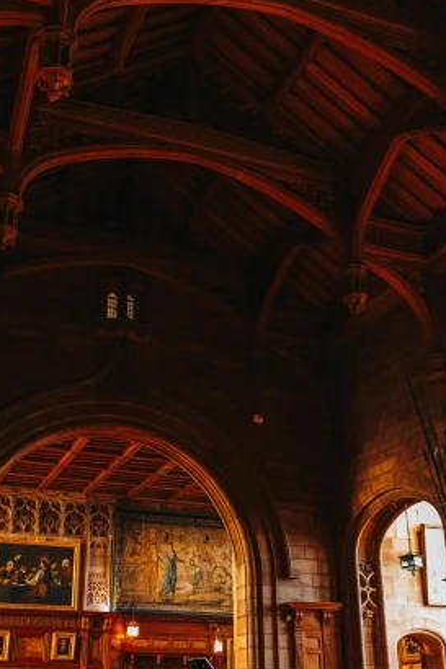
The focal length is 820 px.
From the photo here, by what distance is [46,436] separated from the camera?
41.5ft

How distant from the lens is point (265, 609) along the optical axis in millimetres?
12771

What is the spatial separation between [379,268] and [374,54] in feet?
11.7

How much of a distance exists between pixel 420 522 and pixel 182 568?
6844mm

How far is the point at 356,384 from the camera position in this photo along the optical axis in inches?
556

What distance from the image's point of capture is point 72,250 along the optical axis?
13328 mm

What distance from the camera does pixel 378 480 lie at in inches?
513

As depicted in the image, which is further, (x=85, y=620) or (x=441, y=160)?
(x=85, y=620)

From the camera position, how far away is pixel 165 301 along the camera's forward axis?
1424cm

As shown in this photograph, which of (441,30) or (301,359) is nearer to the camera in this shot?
(441,30)

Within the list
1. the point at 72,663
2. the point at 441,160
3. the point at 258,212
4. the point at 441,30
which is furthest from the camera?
the point at 72,663

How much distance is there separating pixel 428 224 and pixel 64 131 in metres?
5.49

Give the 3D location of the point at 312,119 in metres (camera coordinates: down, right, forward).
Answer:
(-3.01, 1.25, 11.88)

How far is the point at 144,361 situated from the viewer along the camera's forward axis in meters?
13.6

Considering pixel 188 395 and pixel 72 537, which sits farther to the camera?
pixel 72 537

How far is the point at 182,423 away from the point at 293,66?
569 cm

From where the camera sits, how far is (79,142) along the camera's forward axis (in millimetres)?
10634

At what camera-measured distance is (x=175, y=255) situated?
1420cm

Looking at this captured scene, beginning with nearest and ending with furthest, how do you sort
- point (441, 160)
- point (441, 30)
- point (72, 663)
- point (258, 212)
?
point (441, 30)
point (441, 160)
point (258, 212)
point (72, 663)

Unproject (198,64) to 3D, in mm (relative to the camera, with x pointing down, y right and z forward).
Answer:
(-3864, -364, 12085)

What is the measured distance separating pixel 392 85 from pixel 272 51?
176 centimetres

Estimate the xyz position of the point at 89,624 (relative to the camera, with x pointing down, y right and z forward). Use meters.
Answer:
(6.89, -3.18, 19.04)

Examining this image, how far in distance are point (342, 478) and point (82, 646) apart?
28.6ft
